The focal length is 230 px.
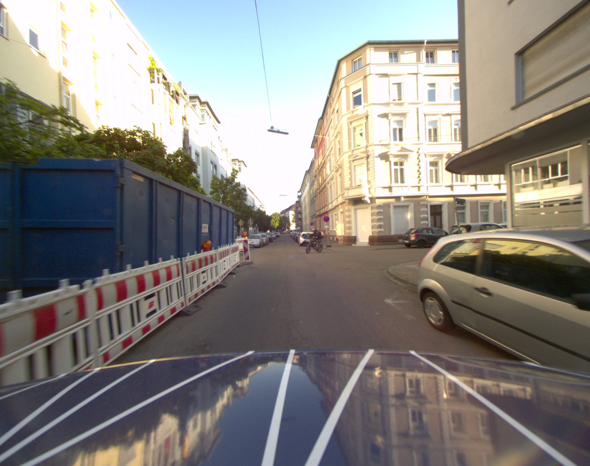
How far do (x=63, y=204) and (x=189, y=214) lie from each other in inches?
95.4

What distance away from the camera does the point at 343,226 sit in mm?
24610

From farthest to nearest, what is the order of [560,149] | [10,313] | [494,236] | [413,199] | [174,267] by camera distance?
[413,199]
[494,236]
[560,149]
[174,267]
[10,313]

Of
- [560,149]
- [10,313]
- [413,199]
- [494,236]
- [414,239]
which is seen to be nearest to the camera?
[10,313]

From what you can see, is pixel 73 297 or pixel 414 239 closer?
pixel 73 297

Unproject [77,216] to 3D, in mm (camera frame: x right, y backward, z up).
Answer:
(-2759, -2932, 215)

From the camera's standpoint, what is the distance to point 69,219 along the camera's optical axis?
292 cm

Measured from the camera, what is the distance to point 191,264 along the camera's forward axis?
5077mm

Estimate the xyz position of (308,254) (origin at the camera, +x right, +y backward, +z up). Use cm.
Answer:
(94, -1559, -143)

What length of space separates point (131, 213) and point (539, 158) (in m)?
8.33

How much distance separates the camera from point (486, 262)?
260cm

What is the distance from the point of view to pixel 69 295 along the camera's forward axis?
2.90 m

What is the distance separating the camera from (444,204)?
2011 centimetres

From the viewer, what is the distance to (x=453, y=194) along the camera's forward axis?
1987 cm

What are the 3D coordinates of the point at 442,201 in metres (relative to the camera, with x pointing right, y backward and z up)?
(12.65, -20.03, 2.70)

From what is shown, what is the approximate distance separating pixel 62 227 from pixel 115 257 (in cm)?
72

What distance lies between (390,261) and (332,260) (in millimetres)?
2757

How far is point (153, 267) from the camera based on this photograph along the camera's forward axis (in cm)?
391

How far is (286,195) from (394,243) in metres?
20.6

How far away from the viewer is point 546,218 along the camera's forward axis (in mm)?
5405

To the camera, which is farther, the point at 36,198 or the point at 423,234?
the point at 423,234

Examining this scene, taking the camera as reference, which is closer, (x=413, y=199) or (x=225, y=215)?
(x=225, y=215)

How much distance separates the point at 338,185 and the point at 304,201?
1846 inches
